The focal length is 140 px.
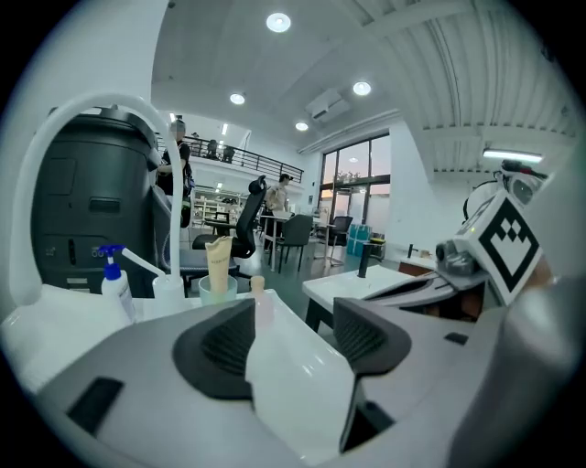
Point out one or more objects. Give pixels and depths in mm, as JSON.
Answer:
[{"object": "bottle", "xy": [258, 291], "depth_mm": 274}]

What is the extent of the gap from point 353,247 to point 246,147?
535.5 centimetres

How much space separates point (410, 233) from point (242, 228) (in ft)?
13.31

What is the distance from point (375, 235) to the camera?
407.1 cm

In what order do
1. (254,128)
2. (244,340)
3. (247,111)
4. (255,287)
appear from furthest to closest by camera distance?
(254,128), (247,111), (255,287), (244,340)

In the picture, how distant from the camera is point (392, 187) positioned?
3.47 meters

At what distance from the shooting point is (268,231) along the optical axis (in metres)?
2.07

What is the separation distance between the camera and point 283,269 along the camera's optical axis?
75.45 inches

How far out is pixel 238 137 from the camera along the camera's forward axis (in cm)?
466.5

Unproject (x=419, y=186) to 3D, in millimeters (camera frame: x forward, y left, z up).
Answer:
(2855, -3395, 1284)

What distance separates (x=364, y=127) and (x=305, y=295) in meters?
5.60

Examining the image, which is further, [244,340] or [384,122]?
[384,122]

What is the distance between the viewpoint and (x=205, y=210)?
4.38 m

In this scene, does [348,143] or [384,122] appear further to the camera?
[348,143]

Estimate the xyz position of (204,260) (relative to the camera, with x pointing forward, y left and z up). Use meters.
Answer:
(0.703, 0.507, -0.152)

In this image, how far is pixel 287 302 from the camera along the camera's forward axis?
3.721 ft

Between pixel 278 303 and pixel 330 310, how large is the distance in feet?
0.55

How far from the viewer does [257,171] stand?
526.9 centimetres
